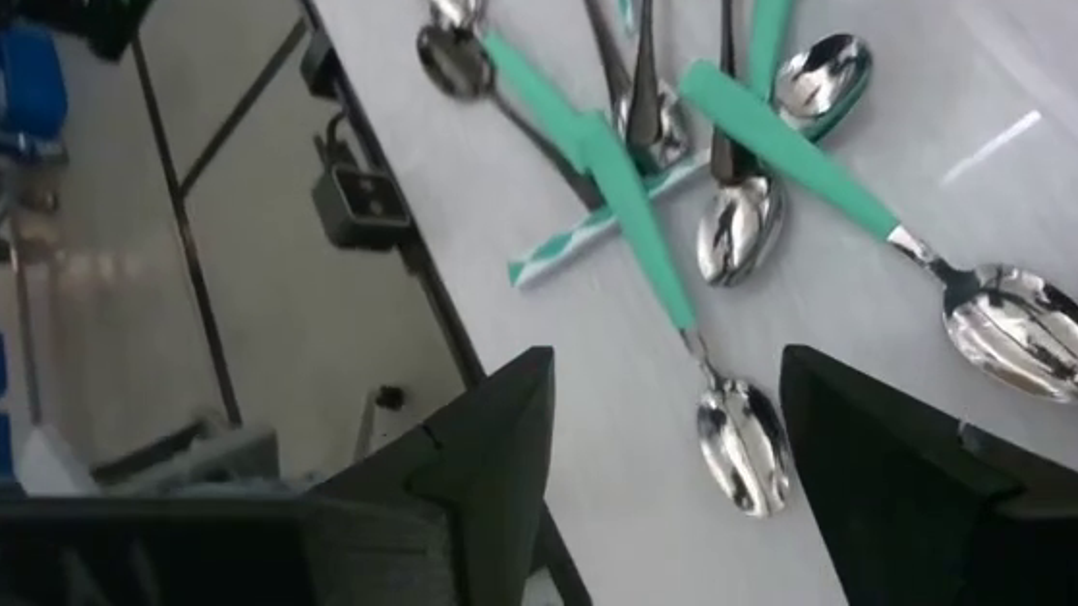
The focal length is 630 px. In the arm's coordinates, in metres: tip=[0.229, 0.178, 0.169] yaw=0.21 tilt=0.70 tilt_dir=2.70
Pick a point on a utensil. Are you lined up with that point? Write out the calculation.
Utensil: pixel (1024, 334)
Spot straight below the gripper: (869, 323)
Offset right in the image ≈ 0.054 m
Offset up in the image ≈ -0.002 m
Image right, in the arm's axes = (cos(yaw), sin(yaw)) = (cos(0.21), sin(0.21)) = (0.978, 0.208)
Image up, in the arm's axes = (-sin(yaw), cos(yaw)) = (-0.208, 0.978)
Move = offset right × image right + offset up × image up = 0.054 × (0.978, 0.208) + (-0.002) × (-0.208, 0.978) = (0.053, 0.009) m
Goal = tip + move = (0.229, 0.178) + (0.053, 0.009) = (0.282, 0.187) m
Length of the move = √(0.053² + 0.009²) = 0.054 m
Lined up (within 0.02 m)? 0.054 ≥ 0.02, so no
